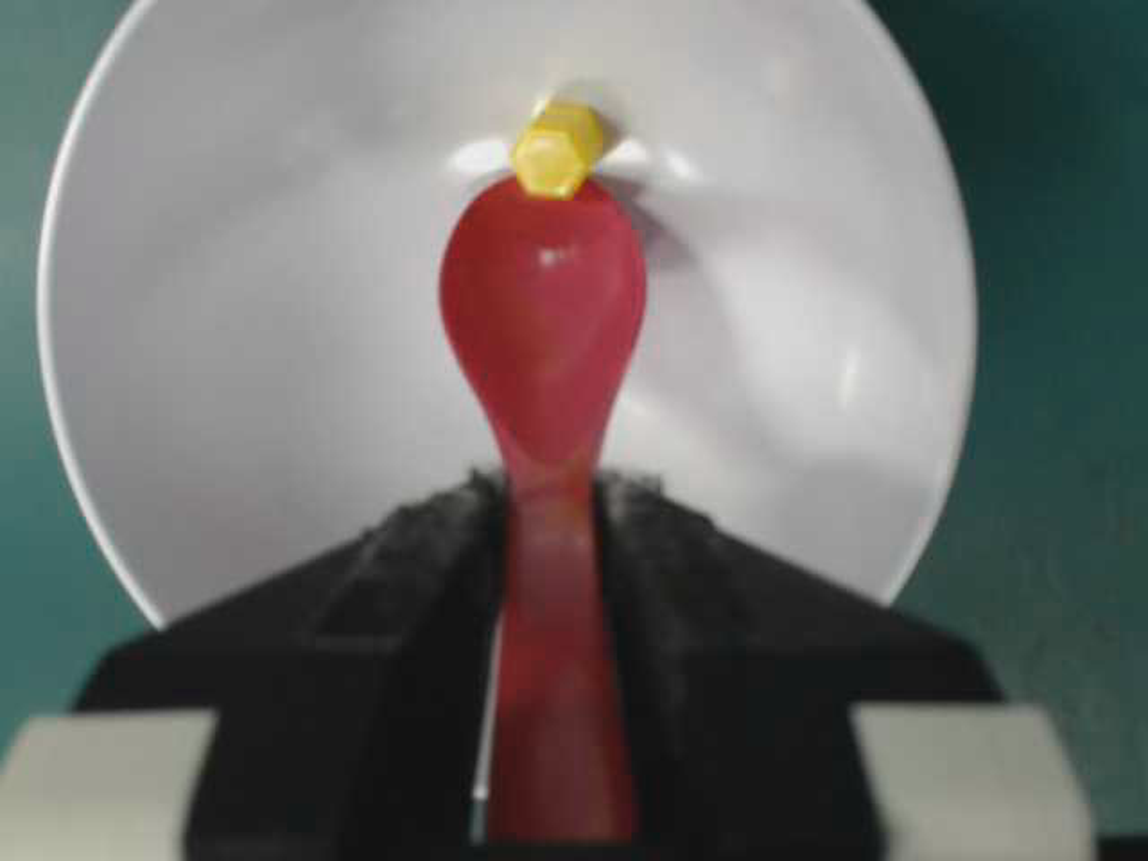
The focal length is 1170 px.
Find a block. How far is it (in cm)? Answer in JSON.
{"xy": [562, 147], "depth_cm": 19.6}
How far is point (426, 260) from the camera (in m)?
0.230
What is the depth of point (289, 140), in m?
0.216
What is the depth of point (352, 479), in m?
0.234
